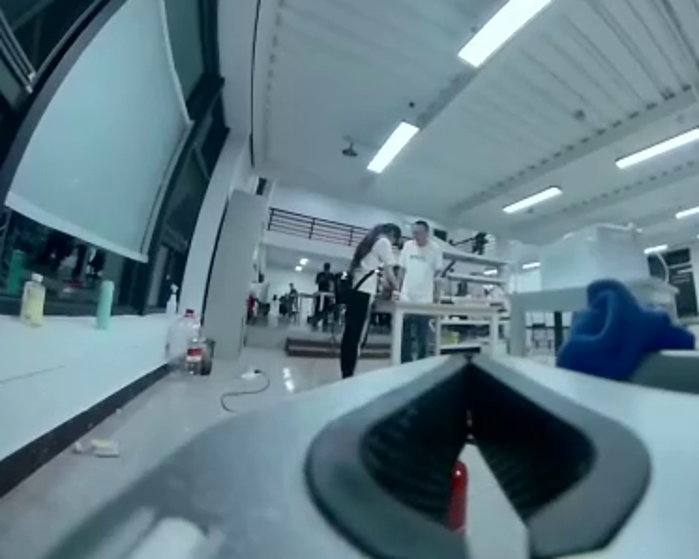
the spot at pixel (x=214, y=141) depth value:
319.2cm.
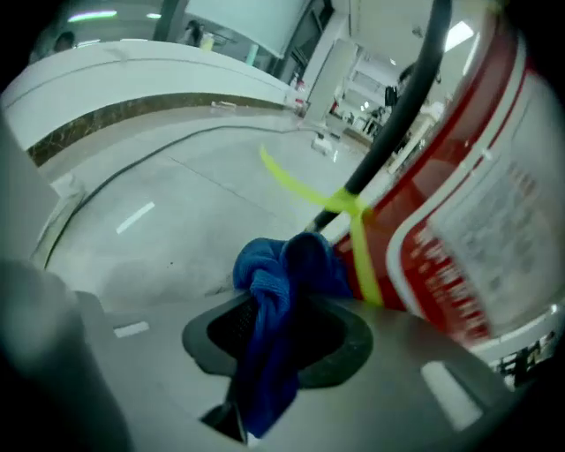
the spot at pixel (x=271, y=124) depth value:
66.2cm.
